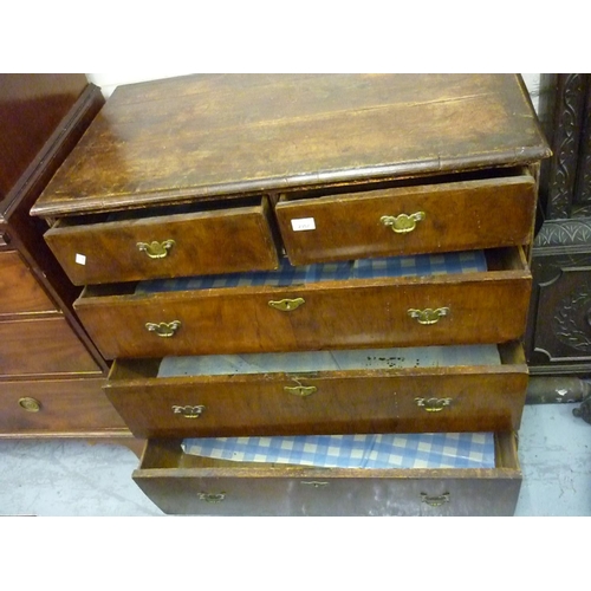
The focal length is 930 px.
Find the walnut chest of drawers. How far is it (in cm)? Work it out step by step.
Location: (305, 277)
Edge pixels: (32, 213), (525, 316)
Apparent size = √((525 - 32)² + (316 - 213)²) = 504 px
Physical size ≈ 97.0 cm
Depth = focal length × physical size / apparent size = 930 × 97.0 / 504 = 179.0 cm
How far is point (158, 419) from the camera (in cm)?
197.5
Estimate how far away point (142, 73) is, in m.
2.09
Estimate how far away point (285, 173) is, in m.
1.64
